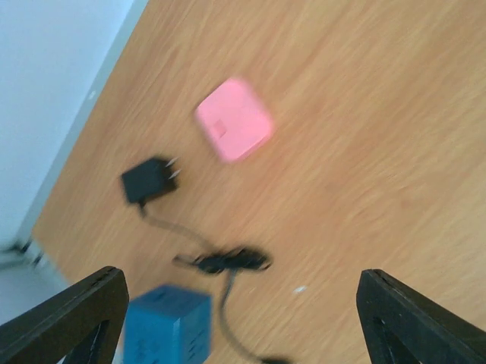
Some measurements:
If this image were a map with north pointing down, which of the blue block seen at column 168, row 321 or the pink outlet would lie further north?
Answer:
The blue block
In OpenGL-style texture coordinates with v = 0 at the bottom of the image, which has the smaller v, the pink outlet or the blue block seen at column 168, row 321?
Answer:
The blue block
